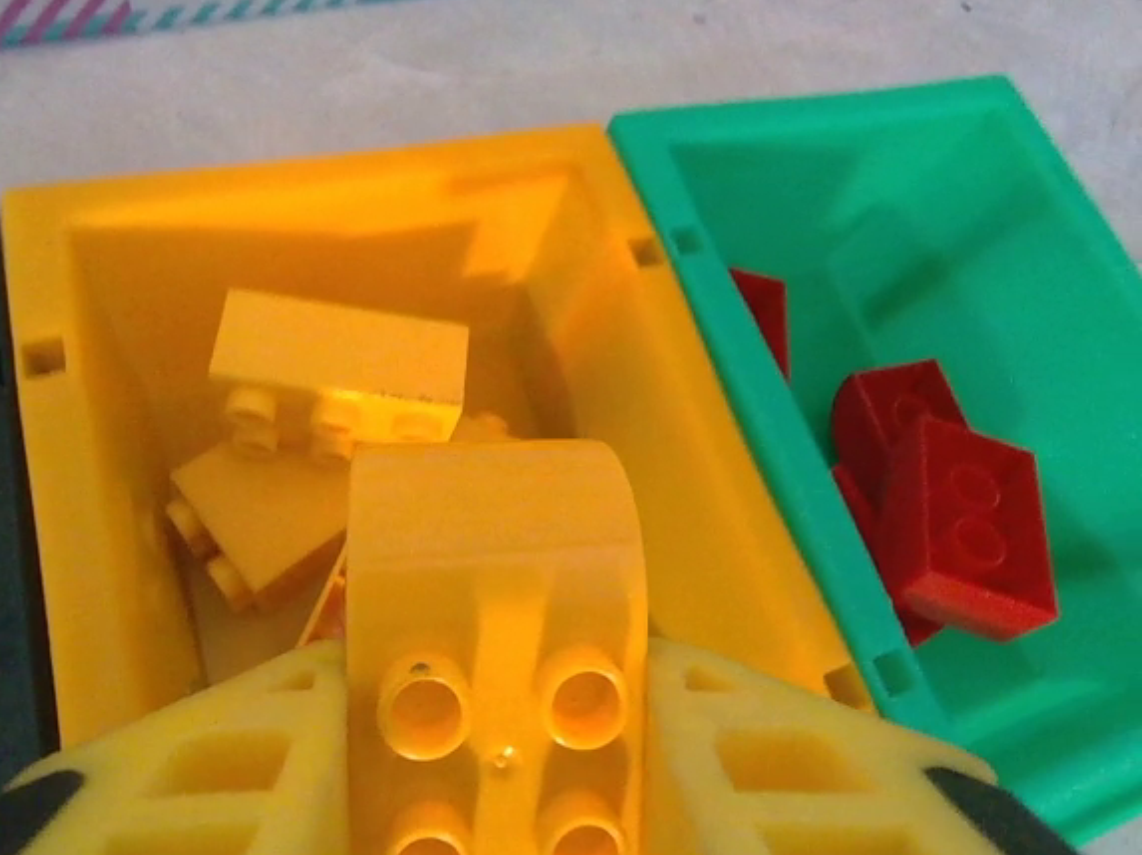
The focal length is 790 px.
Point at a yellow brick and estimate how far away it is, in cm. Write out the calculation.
Location: (489, 551)
Opposite edges: (345, 654), (644, 654)
Size in the image = 644 - 345 = 299 px
Real size ≈ 3.1 cm
Distance from the camera = focal length · real size / size in the image = 790 · 3.1 / 299 = 8.2 cm
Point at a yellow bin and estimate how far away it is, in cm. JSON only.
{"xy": [68, 481], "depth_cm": 11.9}
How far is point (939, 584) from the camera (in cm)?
17.8
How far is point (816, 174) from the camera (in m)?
0.205
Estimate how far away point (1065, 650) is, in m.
0.214
